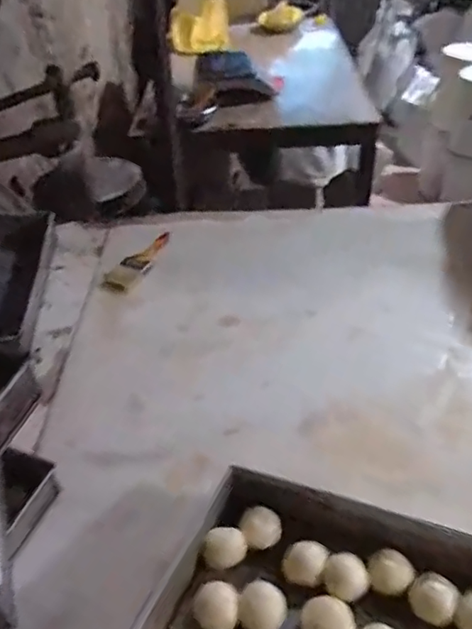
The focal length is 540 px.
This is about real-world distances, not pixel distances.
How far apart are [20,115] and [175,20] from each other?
1.430m

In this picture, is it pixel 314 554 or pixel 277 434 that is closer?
pixel 314 554

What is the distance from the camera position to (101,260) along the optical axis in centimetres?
115.8

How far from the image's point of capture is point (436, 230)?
1.130m

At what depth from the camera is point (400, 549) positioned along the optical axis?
598 millimetres

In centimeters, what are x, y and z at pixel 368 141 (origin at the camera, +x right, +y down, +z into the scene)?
(49.7, -64.6, 205.8)

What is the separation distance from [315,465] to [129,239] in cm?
68.0

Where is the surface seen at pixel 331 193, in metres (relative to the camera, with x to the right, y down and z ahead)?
(0.386, -0.490, 2.222)

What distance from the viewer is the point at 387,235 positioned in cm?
111.8

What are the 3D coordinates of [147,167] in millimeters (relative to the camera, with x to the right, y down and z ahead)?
(-298, -491, 1826)

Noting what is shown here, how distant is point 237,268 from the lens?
107.4 centimetres

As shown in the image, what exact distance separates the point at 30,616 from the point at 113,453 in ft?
0.741

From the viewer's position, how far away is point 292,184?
2.378 metres

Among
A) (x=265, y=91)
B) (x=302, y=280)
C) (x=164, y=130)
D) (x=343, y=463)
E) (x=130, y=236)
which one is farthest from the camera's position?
(x=265, y=91)

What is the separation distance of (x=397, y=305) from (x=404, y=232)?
0.208 metres

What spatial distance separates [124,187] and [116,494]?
927 mm

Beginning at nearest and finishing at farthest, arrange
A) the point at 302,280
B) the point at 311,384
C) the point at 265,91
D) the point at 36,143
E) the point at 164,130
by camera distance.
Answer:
the point at 311,384 < the point at 302,280 < the point at 36,143 < the point at 164,130 < the point at 265,91

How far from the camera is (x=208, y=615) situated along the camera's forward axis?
0.553 m

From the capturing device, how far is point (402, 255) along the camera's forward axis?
3.504 ft

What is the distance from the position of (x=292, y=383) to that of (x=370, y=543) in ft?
0.982

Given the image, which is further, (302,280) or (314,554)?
(302,280)

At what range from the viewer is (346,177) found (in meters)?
2.184

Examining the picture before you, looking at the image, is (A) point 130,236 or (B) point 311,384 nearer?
(B) point 311,384
